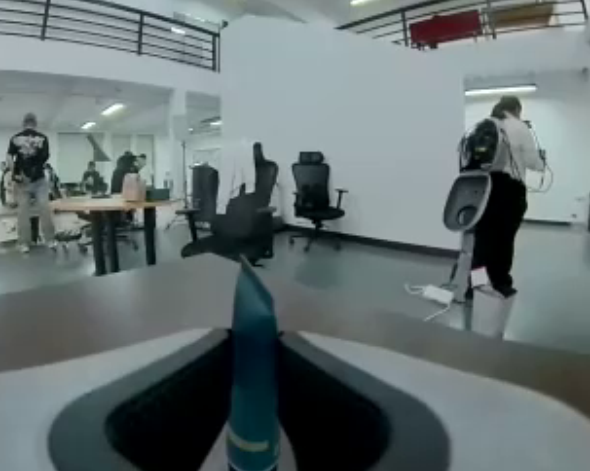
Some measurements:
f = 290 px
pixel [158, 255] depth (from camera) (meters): 3.10
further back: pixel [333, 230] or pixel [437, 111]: pixel [333, 230]
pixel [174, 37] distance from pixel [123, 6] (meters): 1.24
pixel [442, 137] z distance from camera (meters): 2.88
